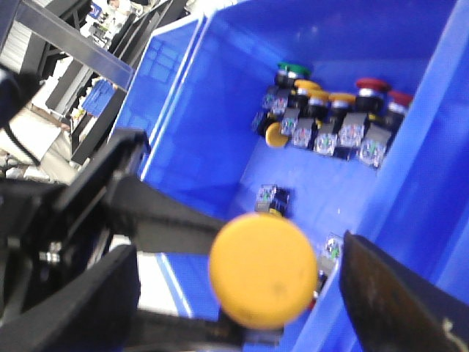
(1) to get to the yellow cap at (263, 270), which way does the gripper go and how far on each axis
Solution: 0.009 meters right, 0.008 meters down, 0.008 meters forward
